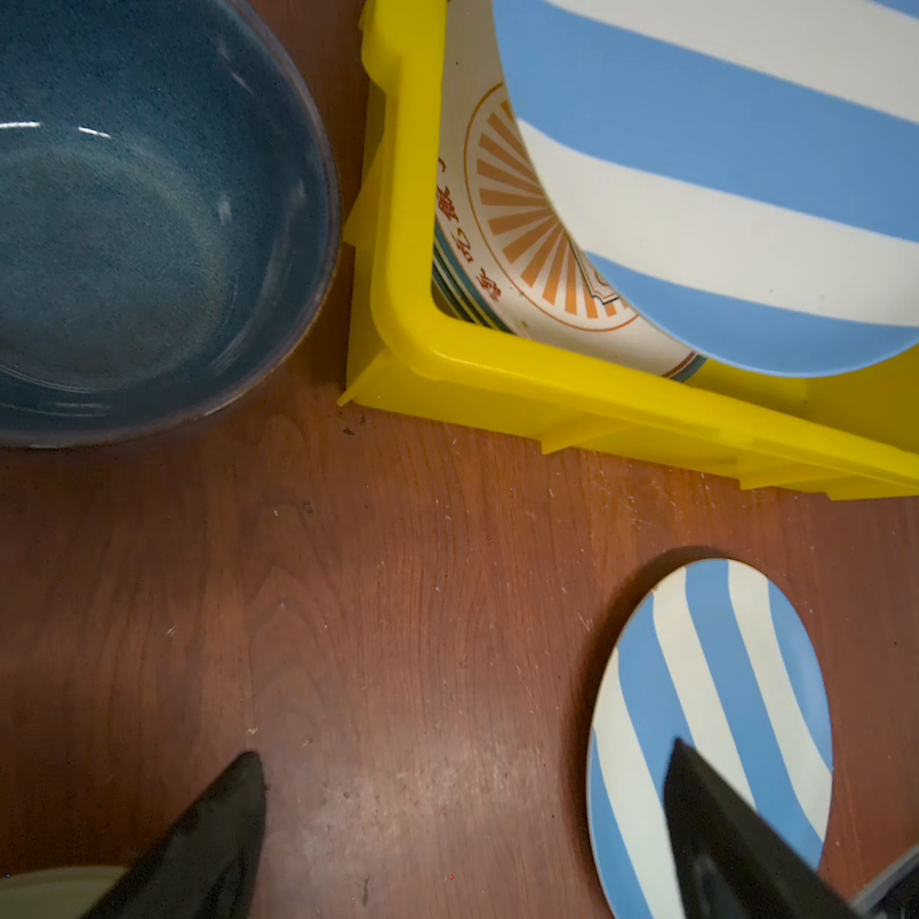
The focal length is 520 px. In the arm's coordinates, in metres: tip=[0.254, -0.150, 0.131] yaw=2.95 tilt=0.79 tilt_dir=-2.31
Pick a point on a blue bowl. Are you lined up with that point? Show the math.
Blue bowl: pixel (44, 183)
Spot straight below the gripper: (316, 674)
Error right in the image ≈ -0.098 m
Error up in the image ≈ 0.155 m
Image right, in the arm's axes = (cos(yaw), sin(yaw)) = (cos(2.95), sin(2.95)) = (-0.982, 0.190)
Image up, in the arm's axes = (-sin(yaw), cos(yaw)) = (-0.190, -0.982)
Move = error right · image right + error up · image up = -0.098 · (-0.982, 0.190) + 0.155 · (-0.190, -0.982) = (0.067, -0.171) m
Goal = tip + move = (0.254, -0.150) + (0.067, -0.171) = (0.321, -0.321) m
Length of the move = √(0.067² + (-0.171)²) = 0.184 m
Lined up (within 0.02 m)? 0.184 ≥ 0.02, so no
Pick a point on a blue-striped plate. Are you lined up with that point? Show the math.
Blue-striped plate: pixel (789, 170)
Spot straight below the gripper: (316, 674)
Error right in the image ≈ 0.106 m
Error up in the image ≈ 0.148 m
Image right, in the arm's axes = (cos(yaw), sin(yaw)) = (cos(2.95), sin(2.95)) = (-0.982, 0.190)
Image up, in the arm's axes = (-sin(yaw), cos(yaw)) = (-0.190, -0.982)
Move = error right · image right + error up · image up = 0.106 · (-0.982, 0.190) + 0.148 · (-0.190, -0.982) = (-0.132, -0.125) m
Goal = tip + move = (0.254, -0.150) + (-0.132, -0.125) = (0.122, -0.275) m
Length of the move = √((-0.132)² + (-0.125)²) = 0.182 m
Lined up (within 0.02 m)? 0.182 ≥ 0.02, so no
